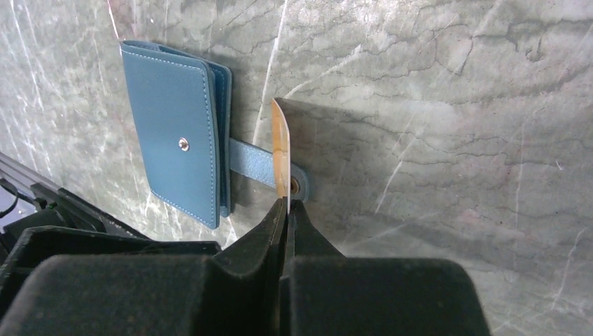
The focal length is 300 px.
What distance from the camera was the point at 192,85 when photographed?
159 mm

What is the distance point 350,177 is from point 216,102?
8.4 cm

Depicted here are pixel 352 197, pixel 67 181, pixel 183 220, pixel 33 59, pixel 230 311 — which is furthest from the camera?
pixel 67 181

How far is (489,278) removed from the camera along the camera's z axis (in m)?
0.129

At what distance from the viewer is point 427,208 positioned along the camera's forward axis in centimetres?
13.2

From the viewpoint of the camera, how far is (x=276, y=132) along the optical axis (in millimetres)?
156

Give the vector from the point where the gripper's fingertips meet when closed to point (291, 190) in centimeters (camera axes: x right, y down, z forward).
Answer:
(0.0, -0.6, 1.5)

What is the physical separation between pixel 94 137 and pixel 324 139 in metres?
0.257

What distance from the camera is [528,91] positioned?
9.7 cm

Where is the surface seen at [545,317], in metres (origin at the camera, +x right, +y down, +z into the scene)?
(0.099, 0.062, 0.123)

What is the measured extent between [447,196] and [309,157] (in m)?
0.067

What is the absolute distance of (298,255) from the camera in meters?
0.079

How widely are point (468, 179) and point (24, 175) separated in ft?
2.091

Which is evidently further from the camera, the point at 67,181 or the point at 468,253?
the point at 67,181

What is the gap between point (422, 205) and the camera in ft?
0.435

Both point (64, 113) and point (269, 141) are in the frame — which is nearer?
point (269, 141)

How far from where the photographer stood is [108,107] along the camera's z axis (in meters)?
0.252

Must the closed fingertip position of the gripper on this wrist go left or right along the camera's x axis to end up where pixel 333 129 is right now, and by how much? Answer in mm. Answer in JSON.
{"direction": "right", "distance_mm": 21}

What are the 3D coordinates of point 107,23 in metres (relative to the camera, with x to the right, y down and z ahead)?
(-0.133, -0.098, 0.206)

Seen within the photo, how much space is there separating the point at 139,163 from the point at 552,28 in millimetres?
279

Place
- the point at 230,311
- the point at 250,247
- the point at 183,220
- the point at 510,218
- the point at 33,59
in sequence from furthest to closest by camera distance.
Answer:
the point at 33,59, the point at 183,220, the point at 510,218, the point at 250,247, the point at 230,311

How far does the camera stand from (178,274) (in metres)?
0.032

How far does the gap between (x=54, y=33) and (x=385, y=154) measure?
29.3 centimetres

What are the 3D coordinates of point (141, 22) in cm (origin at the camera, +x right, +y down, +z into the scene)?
(-9.9, -8.9, 18.6)

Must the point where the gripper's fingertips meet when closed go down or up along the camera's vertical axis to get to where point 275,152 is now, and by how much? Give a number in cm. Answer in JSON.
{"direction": "up", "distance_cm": 2.6}

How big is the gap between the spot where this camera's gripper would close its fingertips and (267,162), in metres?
0.034

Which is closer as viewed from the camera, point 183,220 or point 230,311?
point 230,311
